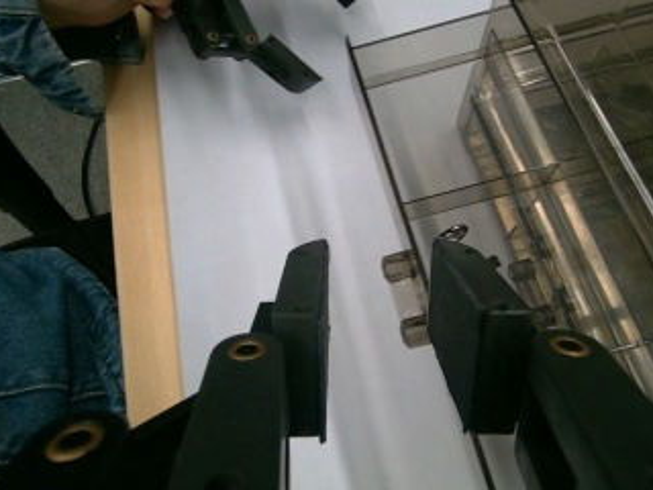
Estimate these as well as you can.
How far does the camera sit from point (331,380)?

234 millimeters

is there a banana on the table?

no, there isn't one

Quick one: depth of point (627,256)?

151 millimeters

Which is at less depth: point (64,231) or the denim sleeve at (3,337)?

the denim sleeve at (3,337)

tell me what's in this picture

a black two-fingered gripper is over a white-topped table with a clear smoky plastic box on the right, while another black gripper and someone in denim are on the left.

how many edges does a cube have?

a cube has 12 edges.

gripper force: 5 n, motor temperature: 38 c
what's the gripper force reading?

5 n

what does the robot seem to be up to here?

probably handling the clear plastic box

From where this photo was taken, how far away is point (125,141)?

325 millimeters

